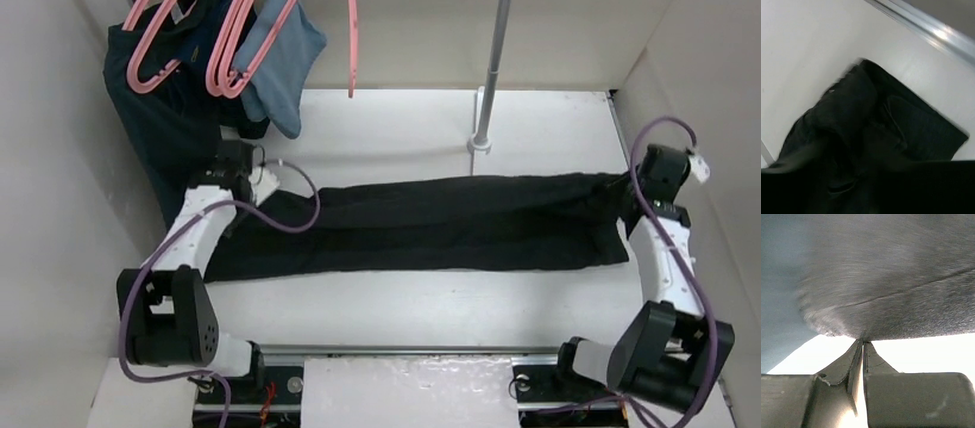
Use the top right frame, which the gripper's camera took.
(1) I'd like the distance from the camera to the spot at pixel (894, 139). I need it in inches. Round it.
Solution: Estimated at 10 inches.
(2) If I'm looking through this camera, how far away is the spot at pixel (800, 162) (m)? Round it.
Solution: 0.08 metres.
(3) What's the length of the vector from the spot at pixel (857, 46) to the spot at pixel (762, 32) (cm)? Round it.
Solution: roughly 23 centimetres
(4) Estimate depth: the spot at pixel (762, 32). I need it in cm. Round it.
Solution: About 37 centimetres from the camera.
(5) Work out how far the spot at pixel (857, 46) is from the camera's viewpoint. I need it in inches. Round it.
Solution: Looks like 12 inches.
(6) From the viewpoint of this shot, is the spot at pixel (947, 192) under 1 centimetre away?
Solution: No
